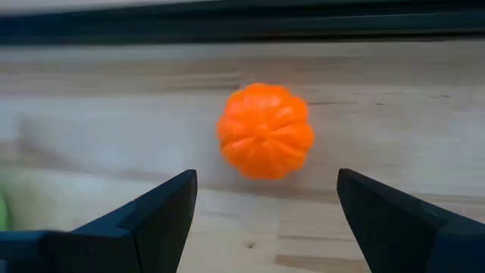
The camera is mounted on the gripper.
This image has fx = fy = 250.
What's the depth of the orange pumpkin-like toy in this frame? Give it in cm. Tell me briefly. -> Maybe 11.8 cm.
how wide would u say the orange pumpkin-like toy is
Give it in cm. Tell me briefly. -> It measures about 5.0 cm.
